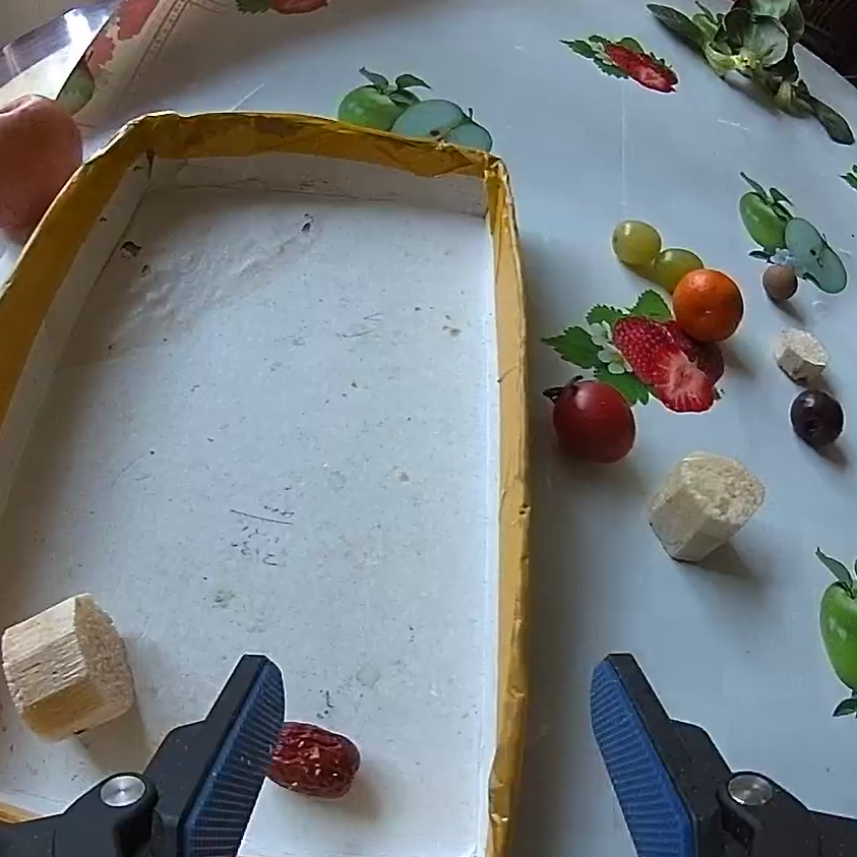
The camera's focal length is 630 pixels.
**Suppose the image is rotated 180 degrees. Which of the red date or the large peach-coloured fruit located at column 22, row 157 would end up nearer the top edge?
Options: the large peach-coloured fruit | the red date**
the red date

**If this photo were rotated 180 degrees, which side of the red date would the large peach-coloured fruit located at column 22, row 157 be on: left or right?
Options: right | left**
right

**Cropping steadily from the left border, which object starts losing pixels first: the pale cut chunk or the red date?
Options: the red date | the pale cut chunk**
the pale cut chunk

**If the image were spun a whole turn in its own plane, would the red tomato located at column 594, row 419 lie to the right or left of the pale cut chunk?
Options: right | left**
right

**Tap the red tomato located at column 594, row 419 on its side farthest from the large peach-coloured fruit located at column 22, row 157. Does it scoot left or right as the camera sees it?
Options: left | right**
left

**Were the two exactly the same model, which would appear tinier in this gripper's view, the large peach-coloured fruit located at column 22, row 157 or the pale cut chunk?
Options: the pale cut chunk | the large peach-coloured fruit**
the large peach-coloured fruit

